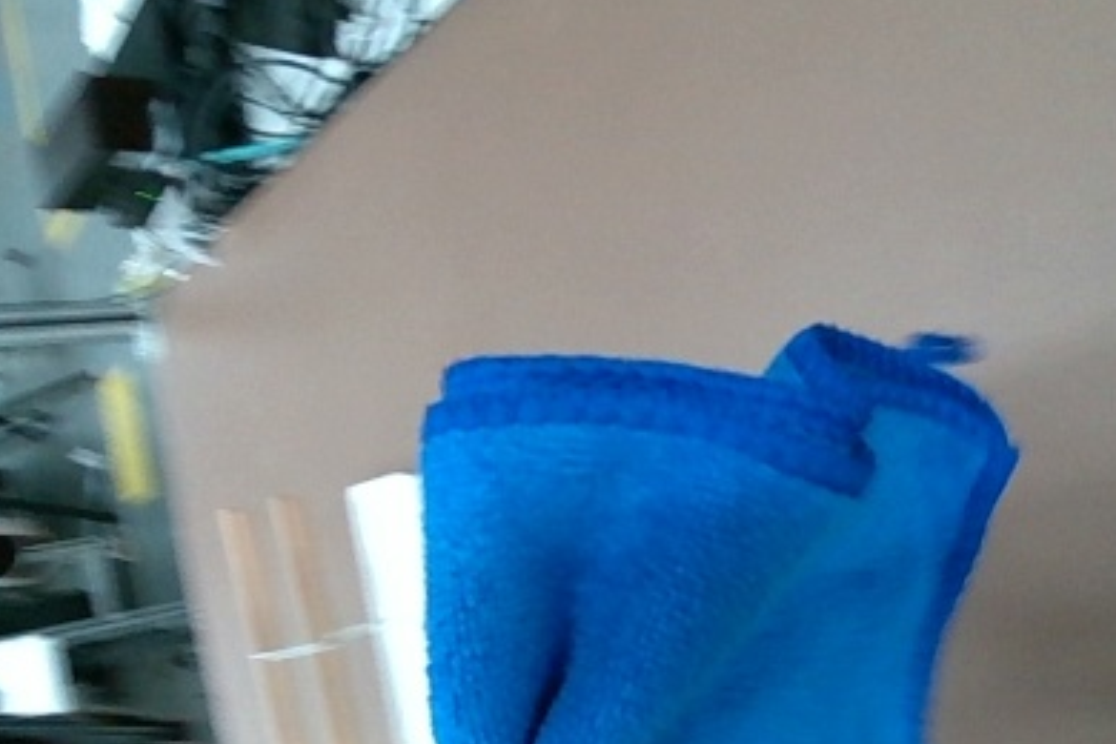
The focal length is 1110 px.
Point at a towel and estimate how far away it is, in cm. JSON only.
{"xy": [699, 573], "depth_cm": 15.0}
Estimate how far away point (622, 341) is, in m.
0.690
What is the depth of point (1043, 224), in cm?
46.5
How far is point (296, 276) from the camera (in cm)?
103.9
